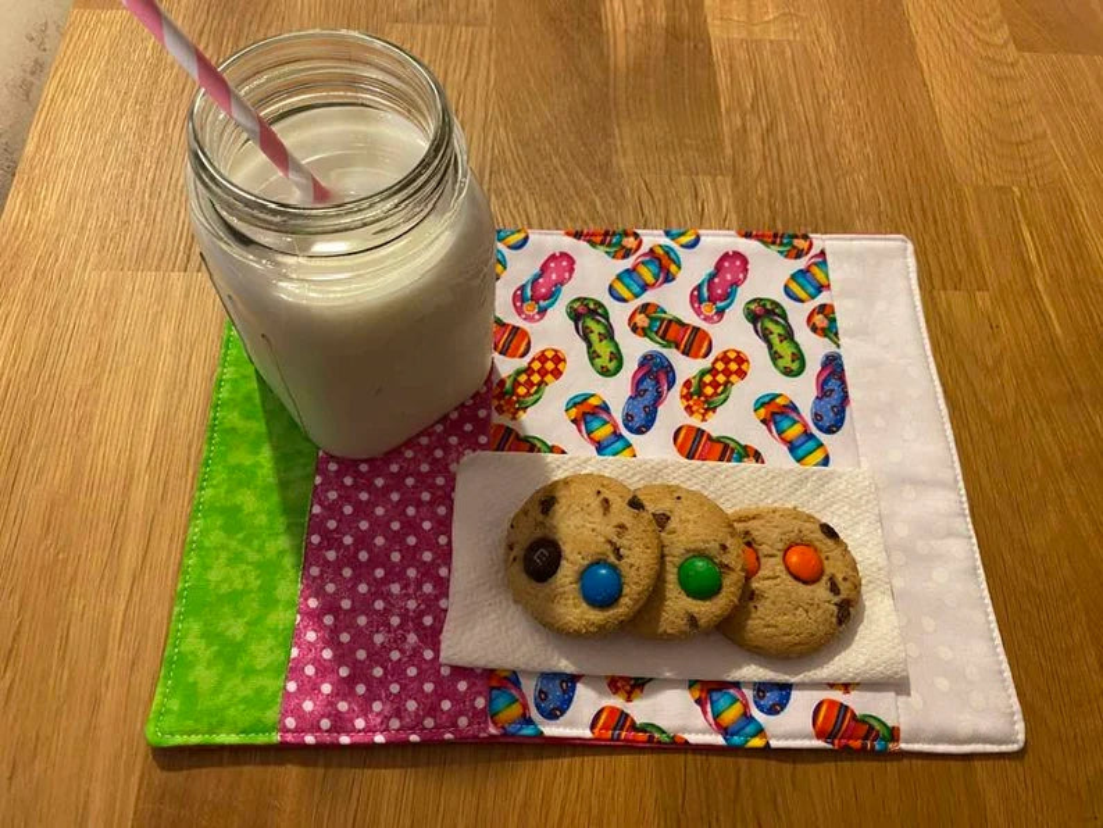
Prompt: Give the true size of the glass jar at (353,256) along its longest axis. (in centimetres) Answer in JSON.
Response: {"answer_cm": 12.4}

Prompt: I'm curious how wide the chocolate chip cookie at (582,555) is. (in centimetres) Answer in JSON.
Response: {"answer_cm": 5.0}

Prompt: Planning a pinch grasp on the glass jar at (353,256): how wide is it? (in centimetres) Answer in JSON.
Response: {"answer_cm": 8.3}

Prompt: depth of the white paper napkin at (628,653)
(in centimetres) Answer in JSON.
Response: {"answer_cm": 37.6}

Prompt: Longest side of the quilted mug rug at (591,382) — how long? (in centimetres) Answer in JSON.
Response: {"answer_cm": 27.1}

Prompt: Tell me how long the white paper napkin at (628,653) is, end to end. (in centimetres) Answer in JSON.
Response: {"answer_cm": 14.2}

Prompt: Who's closer to the camera, the quilted mug rug at (591,382) or the glass jar at (353,256)? Answer in JSON.
Response: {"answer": "glass jar"}

